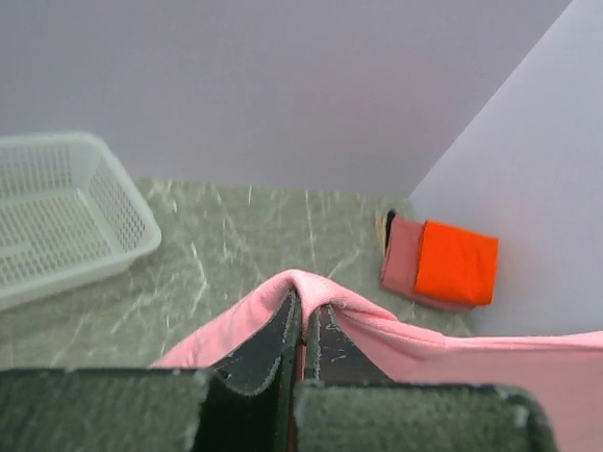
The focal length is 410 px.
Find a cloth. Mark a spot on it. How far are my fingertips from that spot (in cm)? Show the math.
Where the fingertips would meet: at (310, 301), depth ≈ 14.9 cm
Cloth: at (458, 257), depth ≈ 90.3 cm
Forward = object depth − fingertip depth = 90.3 − 14.9 = 75.4 cm
Right of the fingertips ≈ 29.9 cm
Down from the fingertips ≈ -0.6 cm
Distance = √(forward² + right² + down²) = √(75.4² + 29.9² + (-0.6)²) = 81.1 cm
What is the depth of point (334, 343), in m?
0.096
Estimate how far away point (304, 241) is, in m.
0.917
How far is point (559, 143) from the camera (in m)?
0.854
